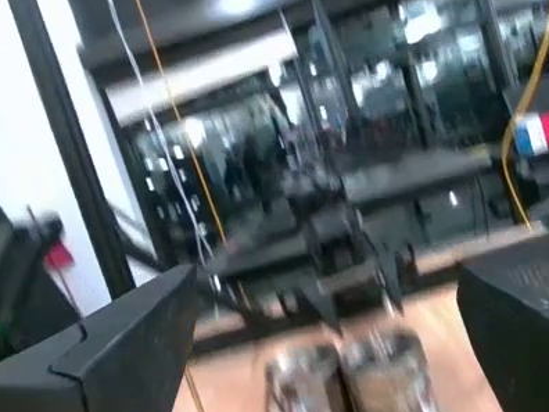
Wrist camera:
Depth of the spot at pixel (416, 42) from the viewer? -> 3453 millimetres
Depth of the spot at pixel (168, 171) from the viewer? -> 3582 millimetres
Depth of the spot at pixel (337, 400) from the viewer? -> 410 millimetres
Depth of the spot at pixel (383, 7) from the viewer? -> 3442 millimetres
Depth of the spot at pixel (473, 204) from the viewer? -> 3471 millimetres
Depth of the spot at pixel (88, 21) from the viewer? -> 3252 millimetres
